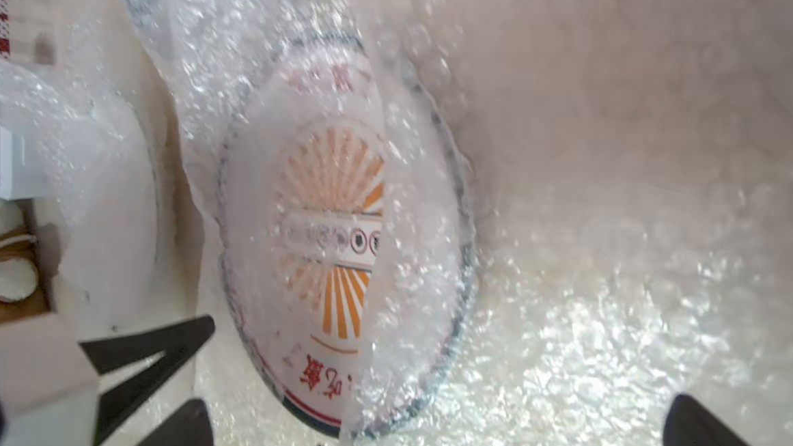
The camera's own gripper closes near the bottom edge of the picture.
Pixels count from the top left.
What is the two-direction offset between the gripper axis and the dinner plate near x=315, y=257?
left 6.1 centimeters; down 6.0 centimeters
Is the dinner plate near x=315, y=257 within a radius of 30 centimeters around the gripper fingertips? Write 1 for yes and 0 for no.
1
